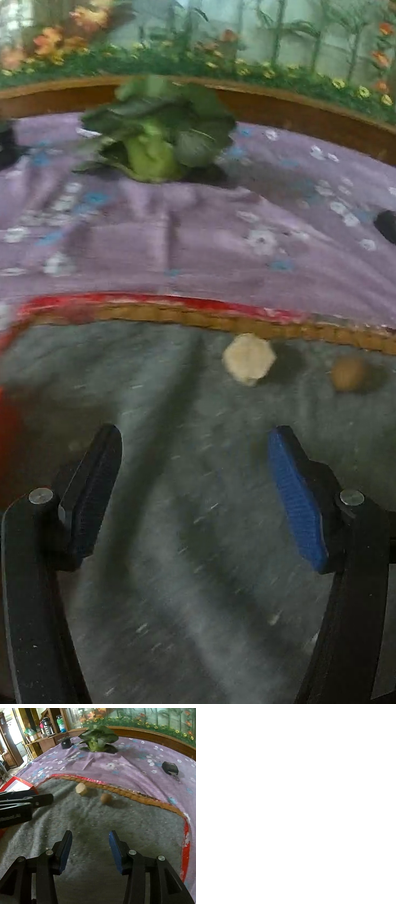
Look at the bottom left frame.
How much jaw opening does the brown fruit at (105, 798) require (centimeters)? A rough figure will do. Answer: 2 cm.
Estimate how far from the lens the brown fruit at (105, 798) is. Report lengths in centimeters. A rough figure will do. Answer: 18 cm.
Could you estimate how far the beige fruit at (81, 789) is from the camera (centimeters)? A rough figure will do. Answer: 20 cm.
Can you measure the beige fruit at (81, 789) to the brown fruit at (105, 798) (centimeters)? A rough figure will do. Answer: 6 cm.
